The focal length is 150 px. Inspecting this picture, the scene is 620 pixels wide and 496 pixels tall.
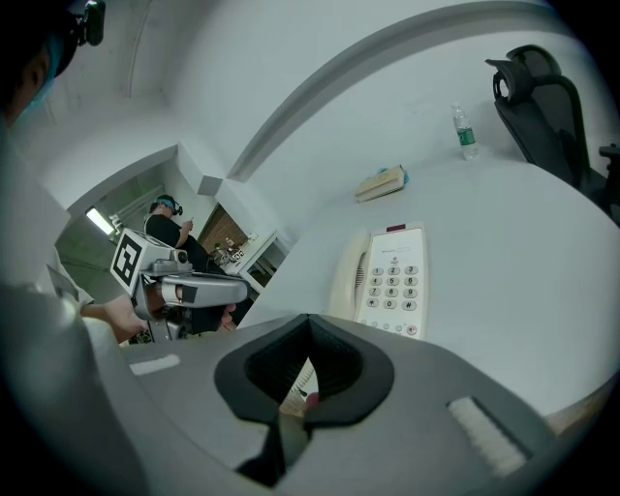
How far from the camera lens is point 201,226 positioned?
251.0cm

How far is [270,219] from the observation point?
1.610 m

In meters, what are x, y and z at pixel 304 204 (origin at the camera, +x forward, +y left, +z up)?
(1.316, 0.053, 0.371)

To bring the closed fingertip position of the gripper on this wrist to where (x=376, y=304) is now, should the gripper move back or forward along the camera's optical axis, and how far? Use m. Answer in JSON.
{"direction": "forward", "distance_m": 0.103}

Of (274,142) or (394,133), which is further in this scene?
(274,142)

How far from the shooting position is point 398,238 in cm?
24.6

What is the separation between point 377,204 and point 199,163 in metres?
1.655

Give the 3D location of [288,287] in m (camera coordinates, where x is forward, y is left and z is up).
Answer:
(0.473, 0.074, -0.139)

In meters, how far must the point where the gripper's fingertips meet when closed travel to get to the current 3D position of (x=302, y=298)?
0.296

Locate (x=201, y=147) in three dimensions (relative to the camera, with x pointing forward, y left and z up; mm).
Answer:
(1169, 1144, 1031)

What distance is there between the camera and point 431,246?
0.864 feet

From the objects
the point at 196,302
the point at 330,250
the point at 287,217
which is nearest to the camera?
the point at 196,302

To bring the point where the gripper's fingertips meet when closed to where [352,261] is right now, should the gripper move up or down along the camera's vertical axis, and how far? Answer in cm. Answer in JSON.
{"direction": "up", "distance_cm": 2.5}

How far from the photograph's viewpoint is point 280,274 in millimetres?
576

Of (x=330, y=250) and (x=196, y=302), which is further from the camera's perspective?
(x=330, y=250)

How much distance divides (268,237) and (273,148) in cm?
78.8

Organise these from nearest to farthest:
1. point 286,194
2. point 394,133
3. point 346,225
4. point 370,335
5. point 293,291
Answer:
point 370,335
point 293,291
point 346,225
point 394,133
point 286,194

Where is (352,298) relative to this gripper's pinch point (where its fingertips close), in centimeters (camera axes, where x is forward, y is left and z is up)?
(12.4, -7.6, -3.6)

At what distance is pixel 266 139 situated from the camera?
105.7 centimetres

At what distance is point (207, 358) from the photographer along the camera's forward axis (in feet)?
0.156

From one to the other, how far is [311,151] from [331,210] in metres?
0.534

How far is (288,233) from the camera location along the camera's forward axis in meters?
1.668

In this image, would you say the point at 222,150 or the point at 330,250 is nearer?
the point at 330,250

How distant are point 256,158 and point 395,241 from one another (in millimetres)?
1438

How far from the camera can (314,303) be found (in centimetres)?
34.9

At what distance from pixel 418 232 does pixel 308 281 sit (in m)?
0.320

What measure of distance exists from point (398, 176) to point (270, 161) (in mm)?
1095
